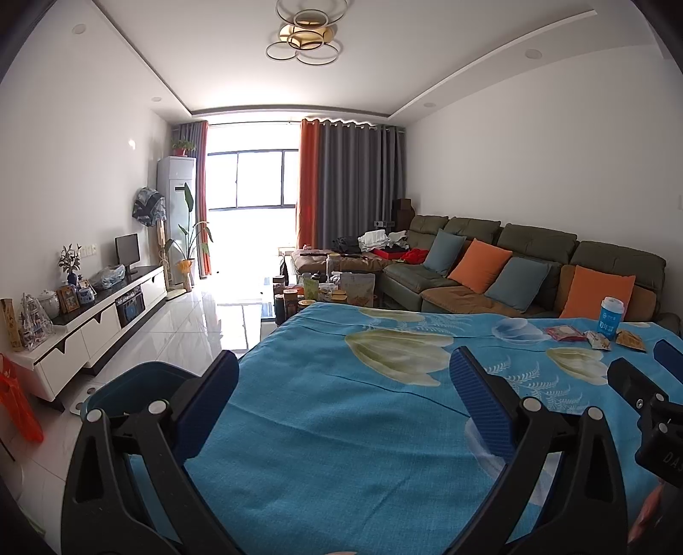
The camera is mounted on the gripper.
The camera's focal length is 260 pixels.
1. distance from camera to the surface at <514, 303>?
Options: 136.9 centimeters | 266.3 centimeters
136.9 centimeters
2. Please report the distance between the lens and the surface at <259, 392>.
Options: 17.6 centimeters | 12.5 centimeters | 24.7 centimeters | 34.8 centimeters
24.7 centimeters
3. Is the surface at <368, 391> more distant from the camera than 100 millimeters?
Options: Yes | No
Yes
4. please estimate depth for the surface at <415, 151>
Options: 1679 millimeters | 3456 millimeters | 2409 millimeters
3456 millimeters
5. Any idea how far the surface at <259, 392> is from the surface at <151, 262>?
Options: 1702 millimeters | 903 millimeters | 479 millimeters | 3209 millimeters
3209 millimeters
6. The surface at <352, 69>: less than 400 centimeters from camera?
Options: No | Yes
Yes
